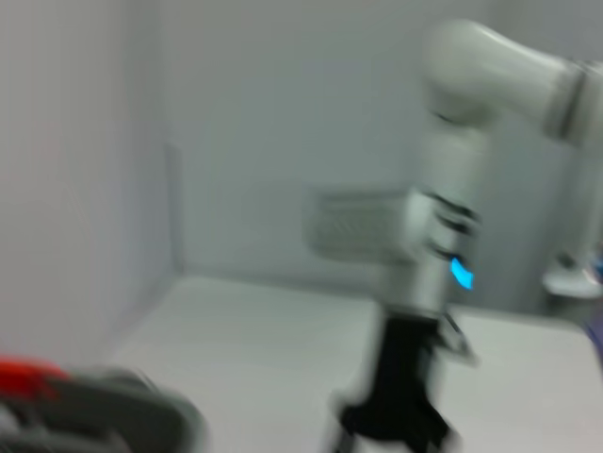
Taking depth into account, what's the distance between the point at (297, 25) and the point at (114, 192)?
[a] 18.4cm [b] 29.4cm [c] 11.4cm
b

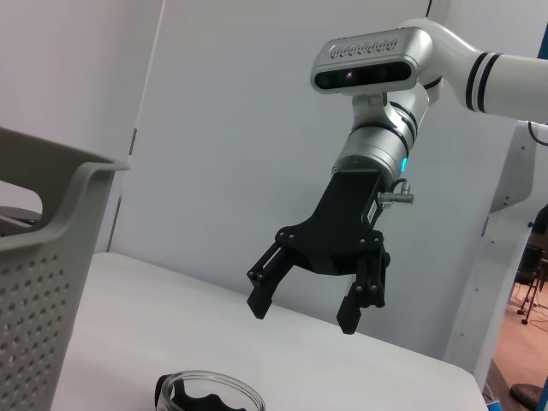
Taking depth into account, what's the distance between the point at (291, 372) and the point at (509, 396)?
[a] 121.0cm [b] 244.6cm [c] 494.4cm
b

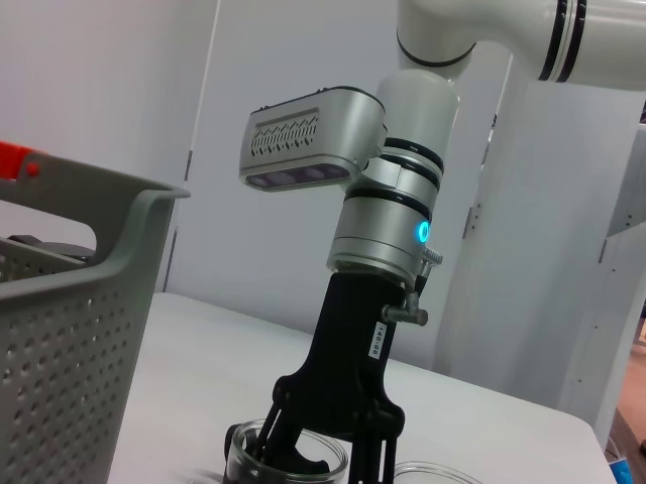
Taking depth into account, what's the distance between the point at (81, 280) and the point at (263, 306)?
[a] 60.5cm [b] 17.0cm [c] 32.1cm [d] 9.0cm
a

